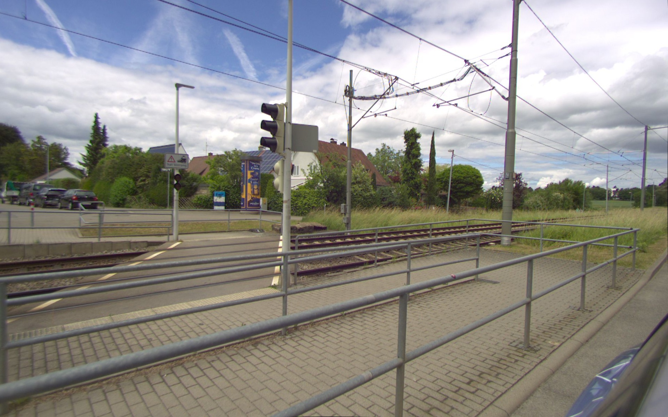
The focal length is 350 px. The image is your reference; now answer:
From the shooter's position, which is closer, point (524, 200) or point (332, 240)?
point (332, 240)

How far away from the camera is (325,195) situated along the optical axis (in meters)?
27.3

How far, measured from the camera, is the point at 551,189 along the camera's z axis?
6130 centimetres

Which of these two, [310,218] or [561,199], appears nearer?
[310,218]

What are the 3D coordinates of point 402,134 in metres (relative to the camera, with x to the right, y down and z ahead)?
(7.74, -7.11, 36.49)

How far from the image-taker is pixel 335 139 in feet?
154

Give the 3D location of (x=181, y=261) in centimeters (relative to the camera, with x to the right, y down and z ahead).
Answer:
(-370, 138, 866)

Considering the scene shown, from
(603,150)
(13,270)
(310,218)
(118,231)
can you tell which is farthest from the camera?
(603,150)

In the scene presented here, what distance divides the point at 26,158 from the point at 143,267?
5268 centimetres

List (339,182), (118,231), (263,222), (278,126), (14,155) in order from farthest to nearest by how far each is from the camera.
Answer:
(14,155)
(339,182)
(263,222)
(118,231)
(278,126)

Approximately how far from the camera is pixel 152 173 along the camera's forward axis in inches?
1067

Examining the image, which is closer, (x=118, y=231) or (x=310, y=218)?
(x=118, y=231)

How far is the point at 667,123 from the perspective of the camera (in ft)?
109

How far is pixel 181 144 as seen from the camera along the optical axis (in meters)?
79.4

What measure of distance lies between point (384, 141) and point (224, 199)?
38.3 m

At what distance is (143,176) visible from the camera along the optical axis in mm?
28226

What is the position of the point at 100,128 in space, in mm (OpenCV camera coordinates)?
(-35882, -11477, 54084)

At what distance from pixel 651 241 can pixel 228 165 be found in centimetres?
2511

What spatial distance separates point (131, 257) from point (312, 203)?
17513 mm

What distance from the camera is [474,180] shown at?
4085 cm

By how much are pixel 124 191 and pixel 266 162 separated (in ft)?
101

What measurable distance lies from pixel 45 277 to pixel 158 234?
5.82 meters

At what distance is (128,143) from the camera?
45814 mm
